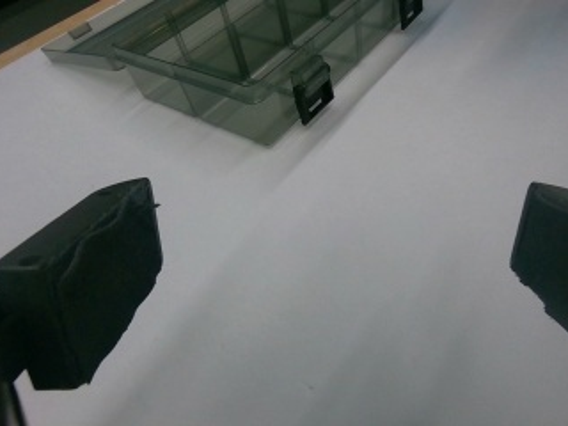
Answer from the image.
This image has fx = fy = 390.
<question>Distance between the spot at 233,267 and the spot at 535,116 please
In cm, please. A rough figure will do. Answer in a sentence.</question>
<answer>The distance from the spot at 233,267 to the spot at 535,116 is 18 centimeters.</answer>
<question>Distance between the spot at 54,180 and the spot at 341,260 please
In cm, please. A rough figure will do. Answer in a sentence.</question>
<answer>The distance from the spot at 54,180 to the spot at 341,260 is 19 centimeters.</answer>
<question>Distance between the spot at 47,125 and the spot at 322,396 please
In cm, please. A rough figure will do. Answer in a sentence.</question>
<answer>The distance from the spot at 47,125 to the spot at 322,396 is 28 centimeters.</answer>
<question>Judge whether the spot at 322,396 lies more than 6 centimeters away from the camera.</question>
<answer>yes</answer>
